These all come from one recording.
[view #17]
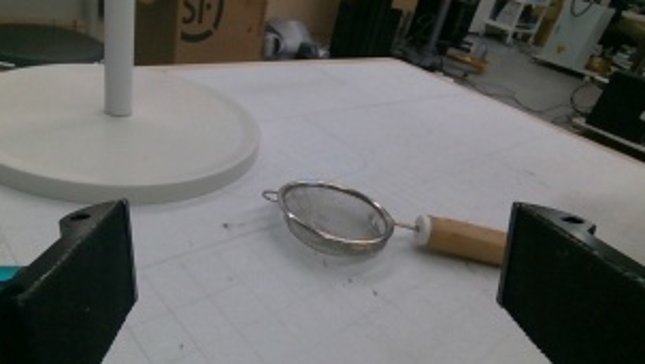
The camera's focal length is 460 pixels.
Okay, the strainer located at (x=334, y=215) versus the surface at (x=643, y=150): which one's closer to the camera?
strainer located at (x=334, y=215)
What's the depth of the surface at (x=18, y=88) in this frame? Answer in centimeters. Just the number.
32.1
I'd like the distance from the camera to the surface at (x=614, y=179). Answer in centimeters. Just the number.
49.2
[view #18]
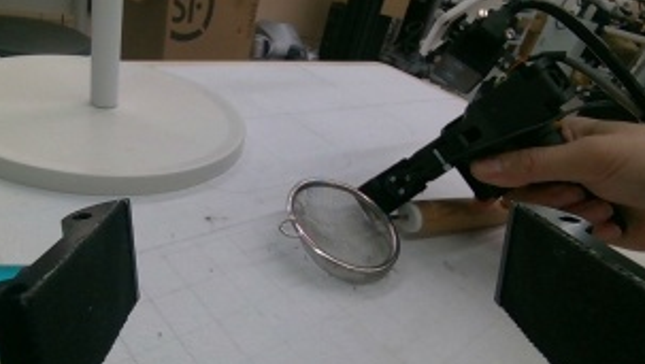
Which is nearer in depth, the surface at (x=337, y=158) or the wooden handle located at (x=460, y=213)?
wooden handle located at (x=460, y=213)
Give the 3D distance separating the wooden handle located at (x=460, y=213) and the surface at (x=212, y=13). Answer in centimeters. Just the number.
170.3
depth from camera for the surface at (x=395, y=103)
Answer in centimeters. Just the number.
56.9
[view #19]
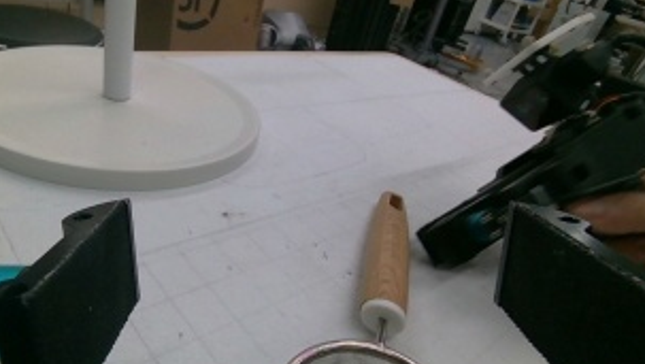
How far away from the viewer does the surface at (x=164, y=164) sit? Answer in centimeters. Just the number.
26.1
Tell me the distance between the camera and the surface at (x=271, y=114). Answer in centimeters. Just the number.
39.8
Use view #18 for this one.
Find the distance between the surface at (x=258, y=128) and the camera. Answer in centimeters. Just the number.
39.0
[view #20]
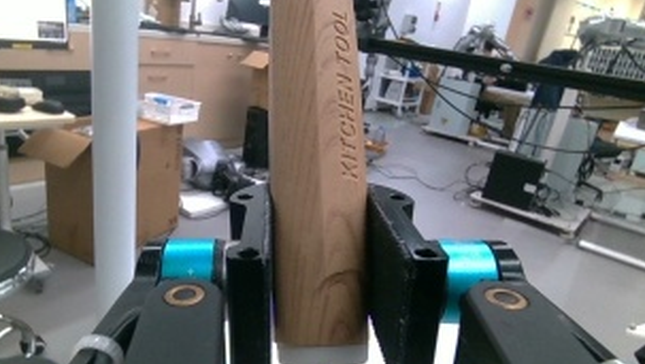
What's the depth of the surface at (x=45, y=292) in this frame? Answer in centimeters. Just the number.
148.3
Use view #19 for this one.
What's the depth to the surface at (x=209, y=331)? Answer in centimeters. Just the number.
18.3
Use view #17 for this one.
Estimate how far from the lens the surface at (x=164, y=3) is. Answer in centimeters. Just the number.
162.0
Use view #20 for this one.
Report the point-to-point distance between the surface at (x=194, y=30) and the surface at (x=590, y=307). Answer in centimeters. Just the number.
267.1
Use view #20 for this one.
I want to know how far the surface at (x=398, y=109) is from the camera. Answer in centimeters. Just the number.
575.3
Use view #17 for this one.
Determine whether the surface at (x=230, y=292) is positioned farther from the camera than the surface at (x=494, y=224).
No.
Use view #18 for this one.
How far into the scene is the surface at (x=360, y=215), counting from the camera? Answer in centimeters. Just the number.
31.0
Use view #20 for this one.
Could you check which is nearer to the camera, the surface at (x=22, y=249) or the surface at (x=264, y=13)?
surface at (x=22, y=249)
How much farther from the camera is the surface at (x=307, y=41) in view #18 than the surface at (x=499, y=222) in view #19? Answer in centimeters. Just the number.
302.7
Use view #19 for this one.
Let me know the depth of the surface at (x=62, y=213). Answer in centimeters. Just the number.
21.6
